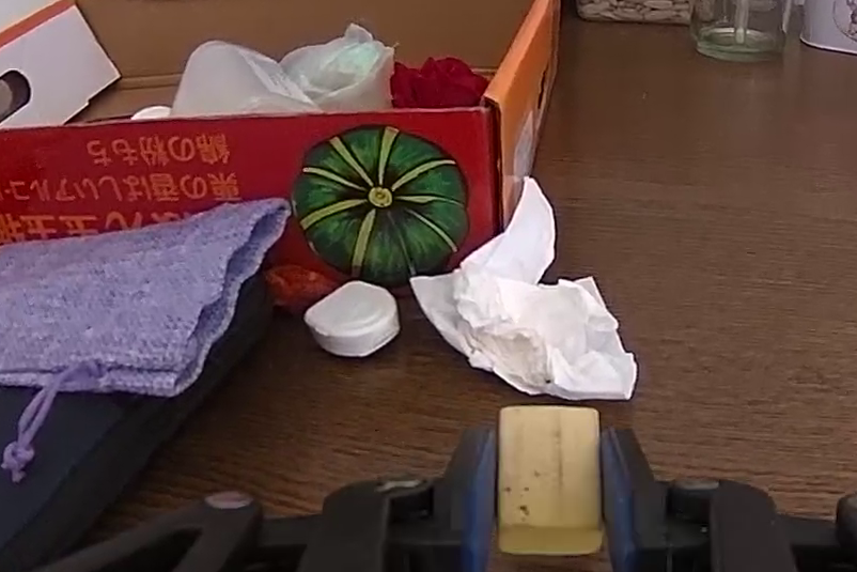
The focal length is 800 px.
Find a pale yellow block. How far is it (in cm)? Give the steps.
Pixel: (549, 482)
Opposite edges: (550, 405), (550, 555)
Size in pixels = 555 - 405 = 150 px
Physical size ≈ 2.5 cm
Depth = focal length · physical size / size in pixels = 800 · 2.5 / 150 = 13.3 cm
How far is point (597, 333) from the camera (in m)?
0.232
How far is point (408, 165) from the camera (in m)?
0.237
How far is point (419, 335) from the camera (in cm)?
25.2
